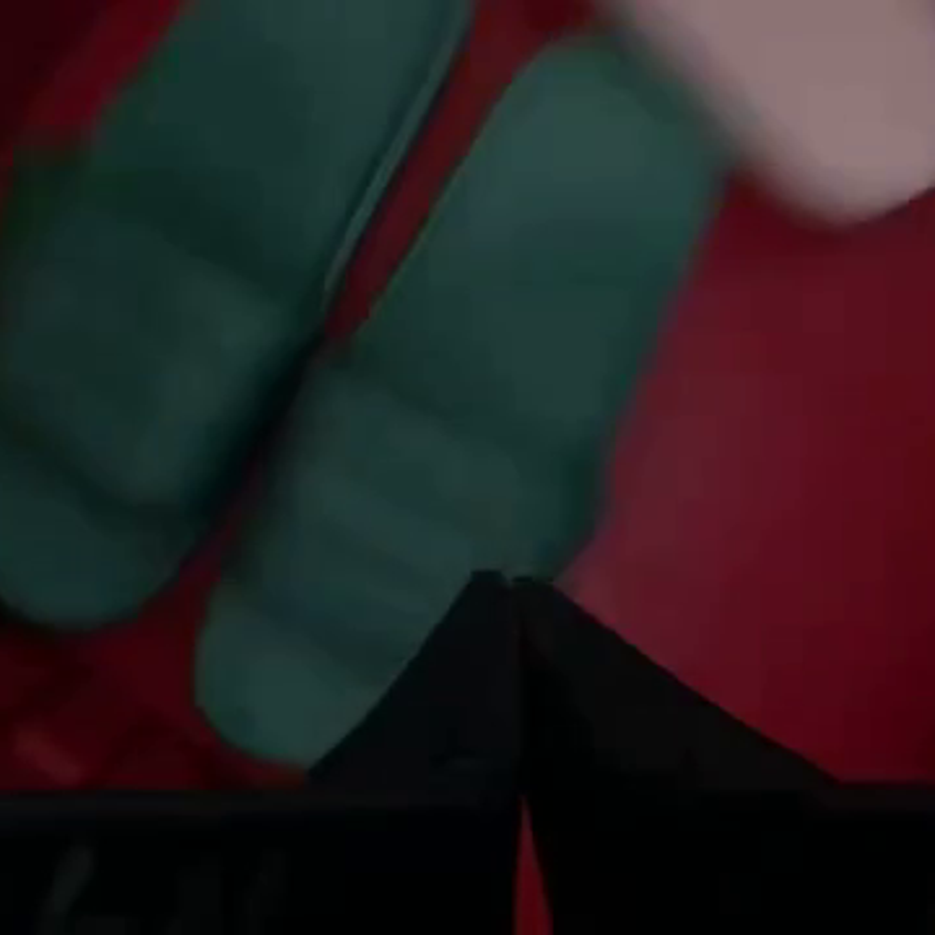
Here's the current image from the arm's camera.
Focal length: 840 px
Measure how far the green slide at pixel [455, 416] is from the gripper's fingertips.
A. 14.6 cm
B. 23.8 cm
A

